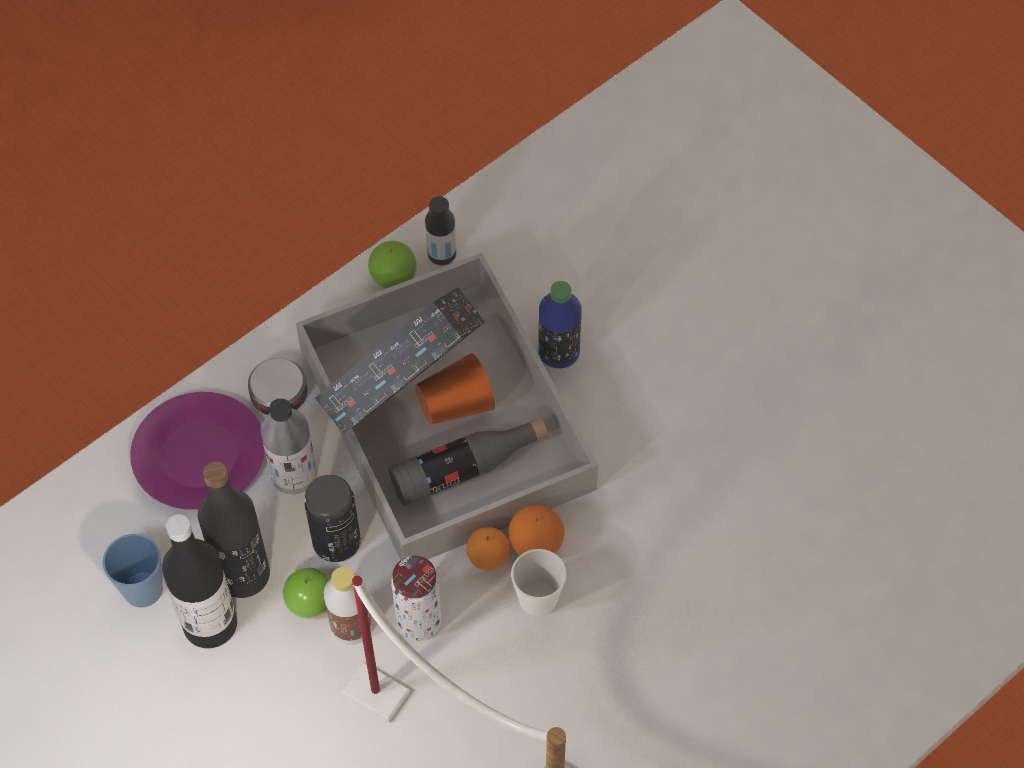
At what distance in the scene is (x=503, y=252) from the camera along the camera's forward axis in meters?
3.125

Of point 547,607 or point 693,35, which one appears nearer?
point 547,607

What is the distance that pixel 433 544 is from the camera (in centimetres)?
282.4

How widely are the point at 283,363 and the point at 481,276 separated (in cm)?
32.9

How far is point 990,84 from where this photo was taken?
175.38 inches

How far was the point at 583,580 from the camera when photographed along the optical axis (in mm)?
2838

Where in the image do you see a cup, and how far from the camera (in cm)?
[456,391], 290.3 cm

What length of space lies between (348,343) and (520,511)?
410mm

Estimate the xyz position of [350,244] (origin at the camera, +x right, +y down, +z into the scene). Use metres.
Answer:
(-0.339, -0.293, 4.245)

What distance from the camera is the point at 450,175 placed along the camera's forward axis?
4.336 metres

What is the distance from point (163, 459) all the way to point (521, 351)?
1.794 feet

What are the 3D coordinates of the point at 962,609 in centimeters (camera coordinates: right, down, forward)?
(62.6, 31.4, 281.2)

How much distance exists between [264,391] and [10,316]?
4.534 ft

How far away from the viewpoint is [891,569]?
2844 mm

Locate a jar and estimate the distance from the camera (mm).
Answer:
(332,518), 2740 mm

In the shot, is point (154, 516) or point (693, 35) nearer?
point (154, 516)

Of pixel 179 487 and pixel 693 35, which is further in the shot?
pixel 693 35

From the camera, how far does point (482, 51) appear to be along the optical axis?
4511 millimetres

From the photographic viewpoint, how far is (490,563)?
2.810 metres
